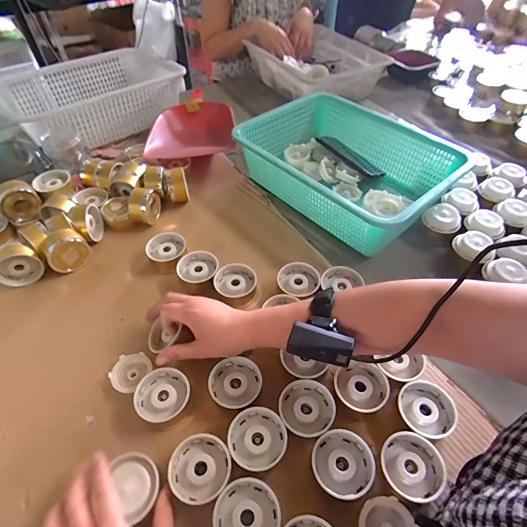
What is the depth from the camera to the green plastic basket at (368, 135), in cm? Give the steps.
Opposite edges: (246, 120), (408, 228)
Real size across the line of sight ~ 38.3 cm
Size in pixels = sqrt((408 - 246)**2 + (228 - 120)**2) = 195 px
Focal length ~ 350 px
Depth = focal length * real size / size in pixels = 350 * 38.3 / 195 = 68.7 cm
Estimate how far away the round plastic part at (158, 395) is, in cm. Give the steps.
Opposite edges: (133, 395), (190, 395)
Real size across the line of sight ~ 7.3 cm
Size in pixels = 190 - 133 = 57 px
Depth = focal length * real size / size in pixels = 350 * 7.3 / 57 = 44.8 cm
